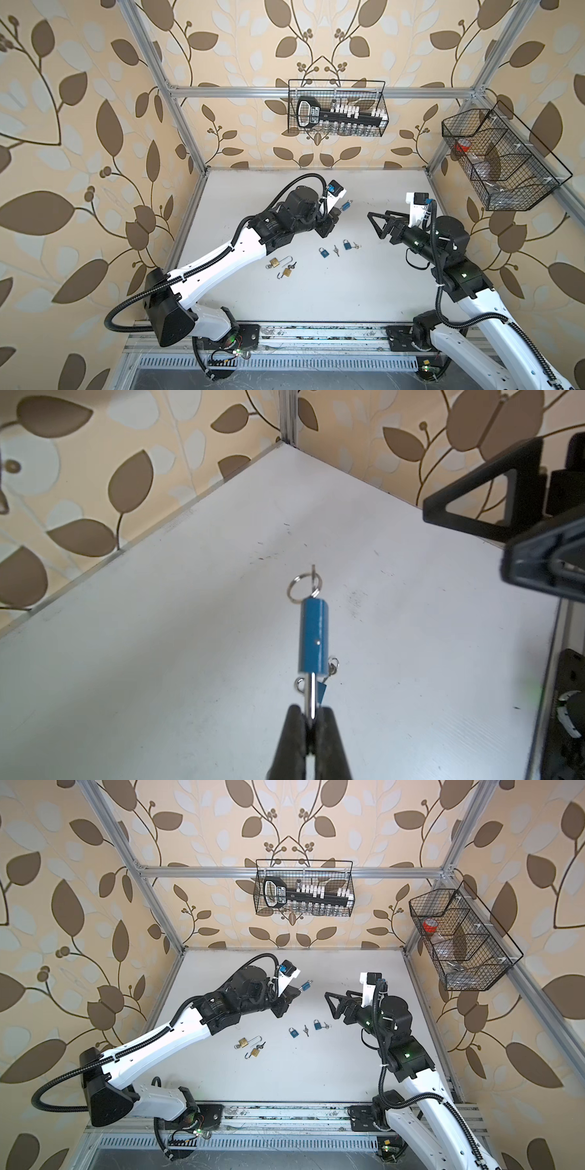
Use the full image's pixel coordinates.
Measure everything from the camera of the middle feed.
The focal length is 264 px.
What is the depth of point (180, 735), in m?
0.344
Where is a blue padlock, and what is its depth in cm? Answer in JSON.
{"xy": [312, 639], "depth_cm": 9.4}
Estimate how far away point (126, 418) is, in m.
0.440
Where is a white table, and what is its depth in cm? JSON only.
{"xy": [140, 705], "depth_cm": 36.1}
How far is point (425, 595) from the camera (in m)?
0.472
